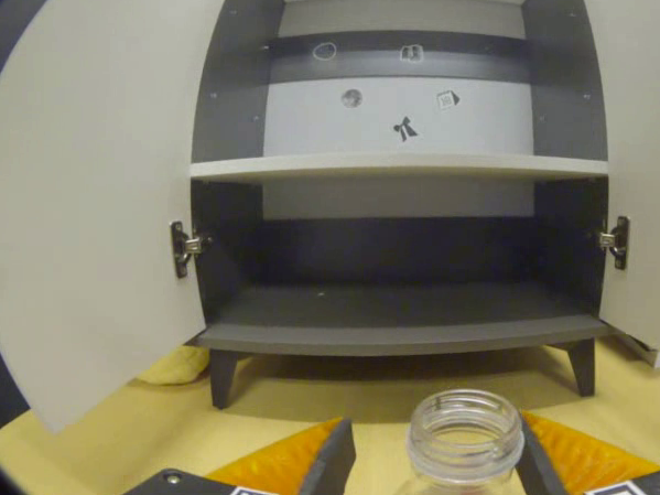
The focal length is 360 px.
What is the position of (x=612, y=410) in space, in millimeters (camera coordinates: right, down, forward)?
(352, 260, 309)

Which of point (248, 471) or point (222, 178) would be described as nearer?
point (248, 471)

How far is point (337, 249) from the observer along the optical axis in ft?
2.040

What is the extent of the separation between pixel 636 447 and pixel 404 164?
46.3 centimetres

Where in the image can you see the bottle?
[457, 490]

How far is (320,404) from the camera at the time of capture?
0.454m

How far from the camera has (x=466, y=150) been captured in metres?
0.599

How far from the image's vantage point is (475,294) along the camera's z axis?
0.484m

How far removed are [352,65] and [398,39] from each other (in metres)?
0.112

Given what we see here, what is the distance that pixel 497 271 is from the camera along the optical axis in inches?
22.60

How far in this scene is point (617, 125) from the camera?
10.65 inches

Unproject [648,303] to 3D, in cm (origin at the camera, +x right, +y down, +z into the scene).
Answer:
(29.9, 6.7, 23.2)

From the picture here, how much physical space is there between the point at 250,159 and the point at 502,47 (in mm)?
561

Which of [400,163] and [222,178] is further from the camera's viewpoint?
[222,178]

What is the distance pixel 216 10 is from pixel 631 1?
19.77 inches

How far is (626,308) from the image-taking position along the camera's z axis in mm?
269

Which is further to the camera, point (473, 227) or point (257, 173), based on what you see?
point (473, 227)

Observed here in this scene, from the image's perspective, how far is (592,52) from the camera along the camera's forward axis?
0.297 metres
